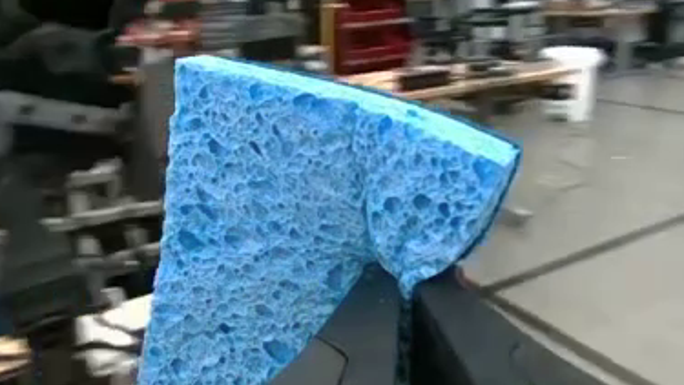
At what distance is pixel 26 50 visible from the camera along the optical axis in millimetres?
235

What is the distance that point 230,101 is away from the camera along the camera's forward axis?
0.116 metres

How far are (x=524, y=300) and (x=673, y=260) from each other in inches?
29.90

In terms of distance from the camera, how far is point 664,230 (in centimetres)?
279.1

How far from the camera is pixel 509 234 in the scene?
287.0cm

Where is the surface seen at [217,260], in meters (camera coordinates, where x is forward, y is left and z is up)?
(0.121, 0.025, -0.014)

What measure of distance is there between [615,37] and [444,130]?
5961 mm

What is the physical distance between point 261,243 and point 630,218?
3203mm

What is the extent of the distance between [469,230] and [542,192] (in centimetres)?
345.9

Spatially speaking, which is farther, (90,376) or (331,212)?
(90,376)

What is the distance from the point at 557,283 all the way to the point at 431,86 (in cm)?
98.3

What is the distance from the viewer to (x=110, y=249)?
2.057 meters

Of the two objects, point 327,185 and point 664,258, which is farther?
point 664,258

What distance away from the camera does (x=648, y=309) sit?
2.184 metres

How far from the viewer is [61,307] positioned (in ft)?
1.798

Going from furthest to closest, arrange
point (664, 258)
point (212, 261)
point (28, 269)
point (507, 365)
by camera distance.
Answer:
point (664, 258) > point (28, 269) > point (212, 261) > point (507, 365)

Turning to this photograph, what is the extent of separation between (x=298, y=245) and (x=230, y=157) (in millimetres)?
22

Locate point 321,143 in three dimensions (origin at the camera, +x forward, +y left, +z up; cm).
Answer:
(11.0, 0.4, 0.9)

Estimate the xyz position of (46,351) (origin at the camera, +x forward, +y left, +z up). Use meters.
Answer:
(0.569, 0.288, -0.154)

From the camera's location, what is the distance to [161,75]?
0.265 metres

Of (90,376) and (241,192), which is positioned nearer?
(241,192)

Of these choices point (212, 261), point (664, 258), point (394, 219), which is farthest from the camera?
point (664, 258)

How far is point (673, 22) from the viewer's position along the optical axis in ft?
17.455
